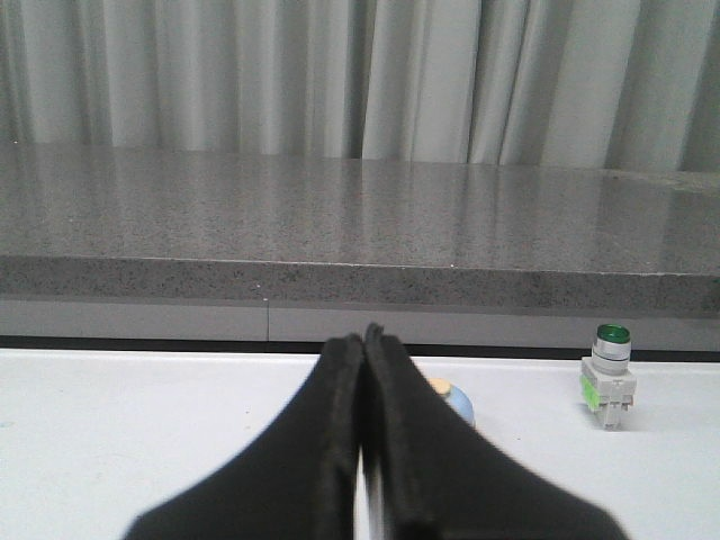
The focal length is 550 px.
**Question:** Tell me how far into the scene pixel (350, 118) sits, measured from the camera. Give it in metres. Number only.
**Answer:** 1.097

**Question:** Quick one: pixel (468, 312) or pixel (442, 19), which is farther out from the camera?
**Answer:** pixel (442, 19)

**Question:** Is it pixel (291, 459) or pixel (554, 366) that's farther from the camera?
**Answer:** pixel (554, 366)

**Question:** Could you estimate how far pixel (314, 133) is from the camera? Give it in metres. Number only.
**Answer:** 1.125

**Question:** Compute the depth of pixel (183, 439) in camera coordinates. Give it in metres. Number only.
**Answer:** 0.414

